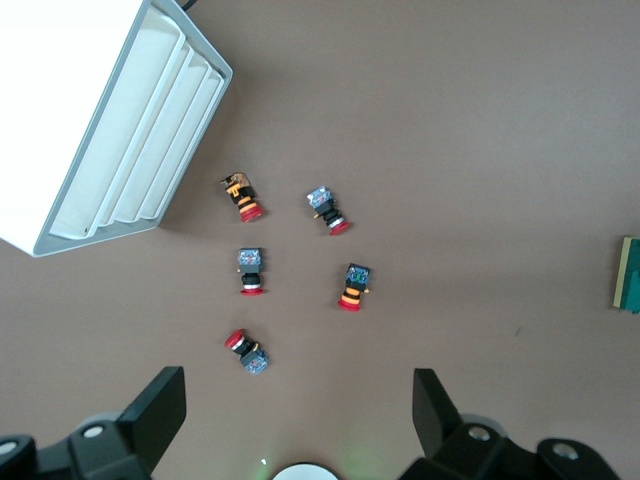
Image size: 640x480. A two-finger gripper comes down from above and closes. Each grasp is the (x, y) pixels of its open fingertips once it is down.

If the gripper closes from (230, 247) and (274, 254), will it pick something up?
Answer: Yes

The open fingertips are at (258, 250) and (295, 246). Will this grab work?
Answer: No

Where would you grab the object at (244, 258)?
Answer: [[236, 270], [268, 270]]

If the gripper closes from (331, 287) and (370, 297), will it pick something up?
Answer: Yes

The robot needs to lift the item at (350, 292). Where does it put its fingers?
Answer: [[339, 282], [369, 290]]

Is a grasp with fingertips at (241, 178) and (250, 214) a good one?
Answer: No

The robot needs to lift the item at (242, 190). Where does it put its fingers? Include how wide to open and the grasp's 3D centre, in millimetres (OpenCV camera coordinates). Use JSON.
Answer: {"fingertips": [[230, 203], [258, 189]], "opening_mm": 52, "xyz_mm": [-129, -79, 638]}

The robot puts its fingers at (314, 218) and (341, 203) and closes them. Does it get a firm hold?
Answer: Yes

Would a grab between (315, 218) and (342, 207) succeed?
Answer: Yes

